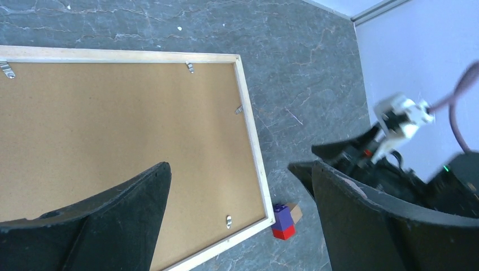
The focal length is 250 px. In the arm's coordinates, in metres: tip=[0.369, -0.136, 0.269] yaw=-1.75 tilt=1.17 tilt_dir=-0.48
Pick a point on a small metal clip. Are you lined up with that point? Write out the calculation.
Small metal clip: pixel (228, 217)
Spot straight below the gripper: (139, 176)
Gap right in the image ≈ 0.154 m
Gap up in the image ≈ -0.069 m
Image right, in the arm's axes = (cos(yaw), sin(yaw)) = (cos(-1.75), sin(-1.75)) = (-0.178, -0.984)
Image up, in the arm's axes = (-sin(yaw), cos(yaw)) = (0.984, -0.178)
Move = gap right × image right + gap up × image up = 0.154 × (-0.178, -0.984) + (-0.069) × (0.984, -0.178) = (-0.095, -0.139) m
Goal = tip + move = (0.369, -0.136) + (-0.095, -0.139) = (0.274, -0.275) m
Distance to move = √((-0.095)² + (-0.139)²) = 0.168 m
Lined up (within 0.02 m)? 0.168 ≥ 0.02, so no
